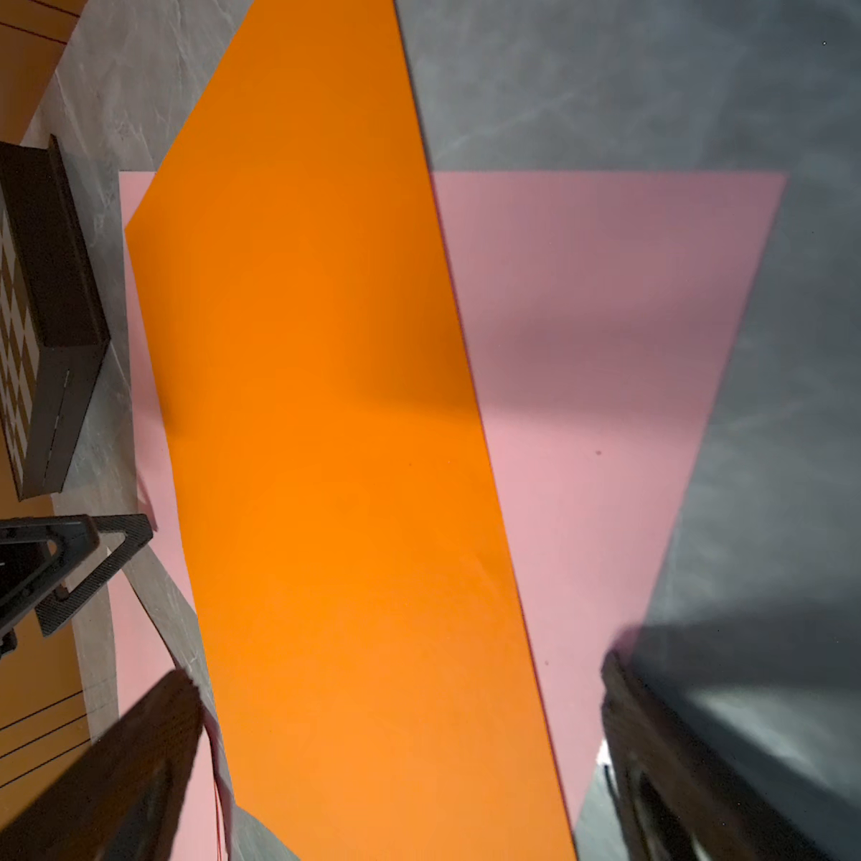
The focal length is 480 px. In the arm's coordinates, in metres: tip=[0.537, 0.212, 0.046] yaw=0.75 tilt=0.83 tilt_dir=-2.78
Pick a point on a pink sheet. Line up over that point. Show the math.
Pink sheet: pixel (602, 267)
Going straight down, the gripper lands at: (499, 624)
Offset right in the picture ≈ 0.020 m
Offset up in the picture ≈ 0.077 m
Picture right, in the arm's axes = (cos(yaw), sin(yaw)) = (cos(0.75), sin(0.75)) = (0.732, 0.682)
Picture up, in the arm's axes = (-sin(yaw), cos(yaw)) = (-0.682, 0.732)
Move = offset right * picture right + offset up * picture up = 0.020 * (0.732, 0.682) + 0.077 * (-0.682, 0.732) = (-0.038, 0.070) m
Goal = tip + move = (0.537, 0.212) + (-0.038, 0.070) = (0.499, 0.282) m
Distance to move = sqrt((-0.038)^2 + 0.070^2) = 0.080 m
Lined up before the move (within 0.02 m)? 0.080 >= 0.02, so no
